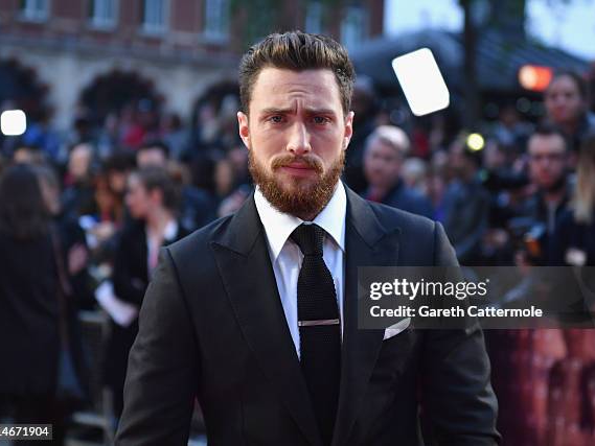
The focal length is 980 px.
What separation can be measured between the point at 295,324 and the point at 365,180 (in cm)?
357

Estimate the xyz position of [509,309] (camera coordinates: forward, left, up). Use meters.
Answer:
(3.58, -0.78, -0.32)

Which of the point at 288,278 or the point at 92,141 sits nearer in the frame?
the point at 288,278

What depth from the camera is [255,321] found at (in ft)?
8.16

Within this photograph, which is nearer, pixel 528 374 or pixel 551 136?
pixel 528 374

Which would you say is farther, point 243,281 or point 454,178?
point 454,178

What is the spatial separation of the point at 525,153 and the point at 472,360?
5973 mm

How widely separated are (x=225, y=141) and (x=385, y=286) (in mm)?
9221

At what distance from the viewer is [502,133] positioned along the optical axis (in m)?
9.33

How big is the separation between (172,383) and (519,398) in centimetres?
190

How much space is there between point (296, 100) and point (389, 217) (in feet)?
1.47

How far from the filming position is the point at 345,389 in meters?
2.42

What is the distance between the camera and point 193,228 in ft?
20.0

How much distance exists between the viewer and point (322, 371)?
2.50 m

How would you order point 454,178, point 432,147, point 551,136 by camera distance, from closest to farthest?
point 551,136 → point 454,178 → point 432,147

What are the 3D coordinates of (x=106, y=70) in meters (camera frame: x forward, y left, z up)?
(31.27, 6.12, 4.89)

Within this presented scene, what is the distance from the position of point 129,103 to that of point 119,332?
2587 centimetres

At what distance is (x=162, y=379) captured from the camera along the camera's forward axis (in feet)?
8.11

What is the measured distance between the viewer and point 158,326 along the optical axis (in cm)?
251

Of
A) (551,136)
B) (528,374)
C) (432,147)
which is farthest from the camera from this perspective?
(432,147)

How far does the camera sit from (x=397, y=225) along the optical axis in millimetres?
2695

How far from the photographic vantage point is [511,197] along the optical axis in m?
6.40

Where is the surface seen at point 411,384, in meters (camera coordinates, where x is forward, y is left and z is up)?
(2.56, -0.30, -0.42)
